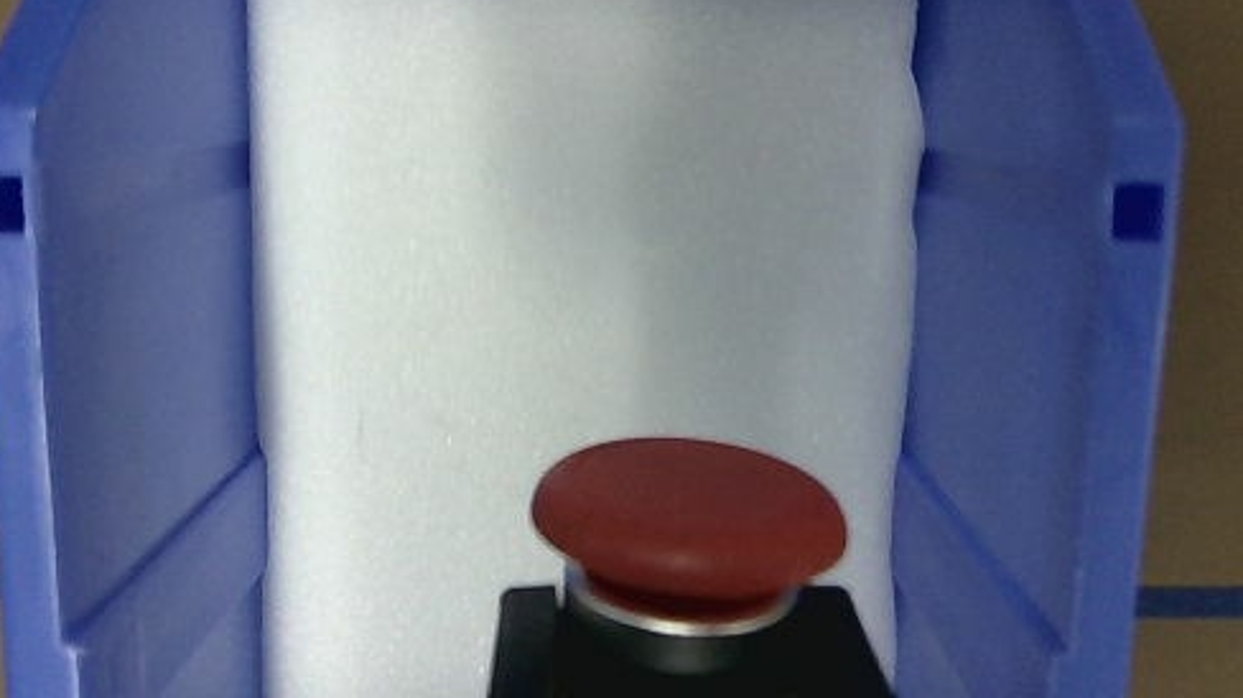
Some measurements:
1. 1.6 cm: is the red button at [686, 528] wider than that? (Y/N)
Y.
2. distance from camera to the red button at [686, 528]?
14.6 cm.
